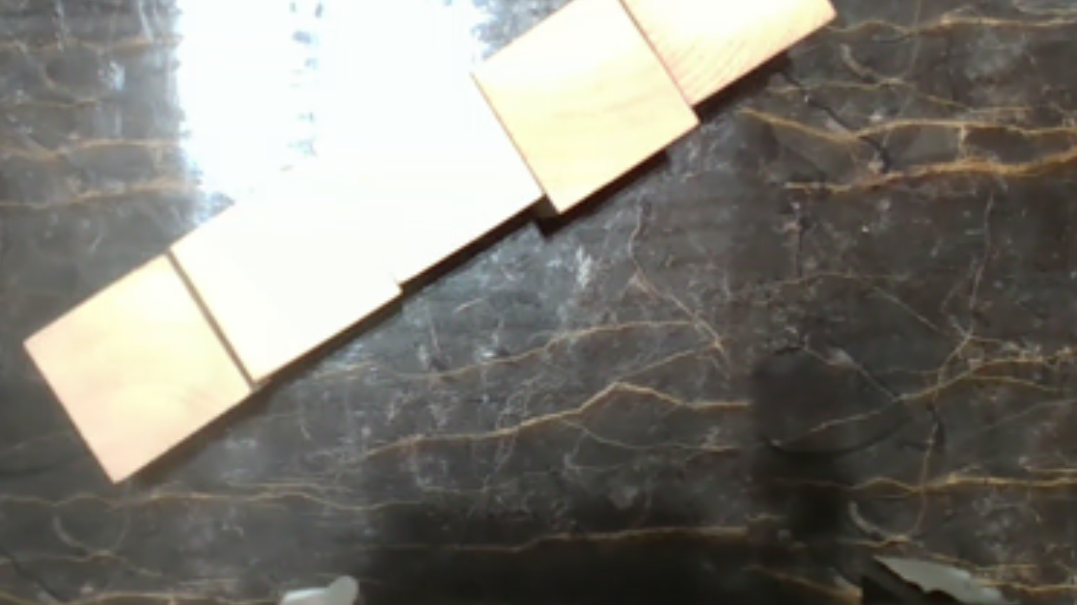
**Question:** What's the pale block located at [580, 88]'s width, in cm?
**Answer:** 4.6 cm.

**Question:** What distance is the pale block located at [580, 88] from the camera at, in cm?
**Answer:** 37.3 cm.

